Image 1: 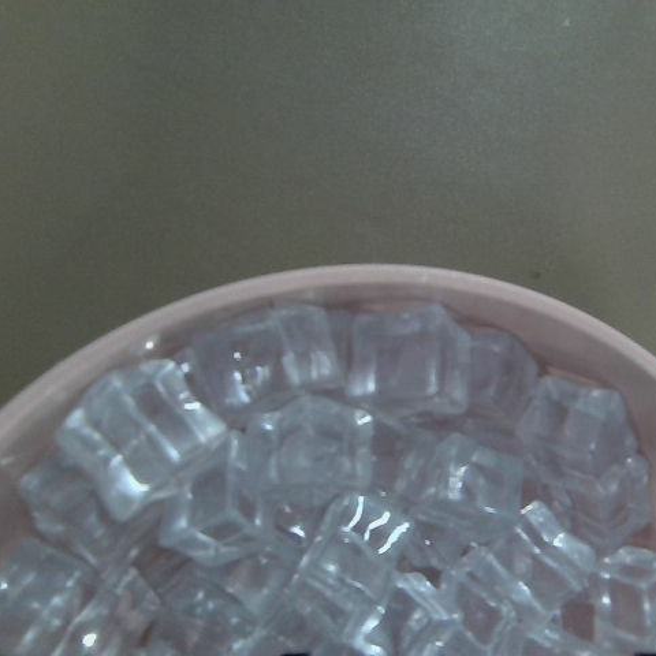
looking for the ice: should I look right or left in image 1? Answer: left
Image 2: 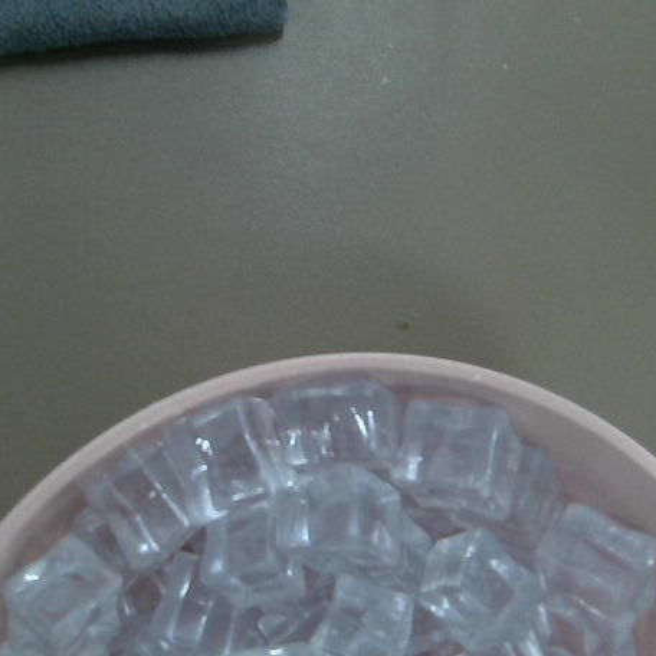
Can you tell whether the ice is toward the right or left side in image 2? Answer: right
